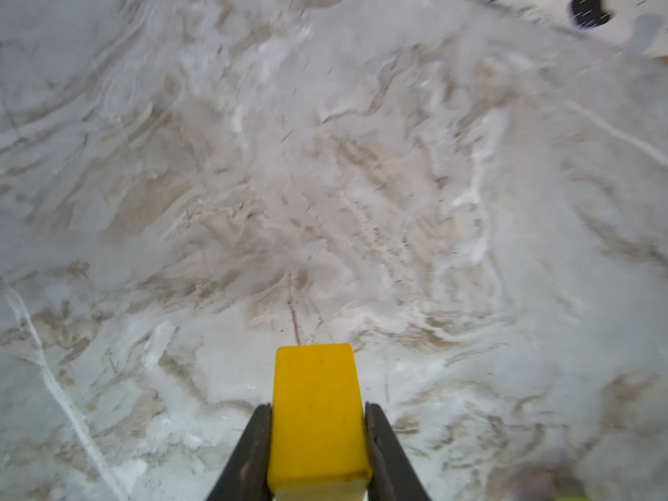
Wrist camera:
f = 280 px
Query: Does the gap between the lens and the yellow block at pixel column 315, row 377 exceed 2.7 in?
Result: yes
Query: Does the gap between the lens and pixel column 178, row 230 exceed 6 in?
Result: yes
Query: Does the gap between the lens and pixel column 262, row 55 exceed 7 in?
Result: yes
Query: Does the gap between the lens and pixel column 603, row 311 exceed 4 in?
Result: yes
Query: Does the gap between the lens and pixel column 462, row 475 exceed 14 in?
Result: no
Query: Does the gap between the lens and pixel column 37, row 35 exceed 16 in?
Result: no
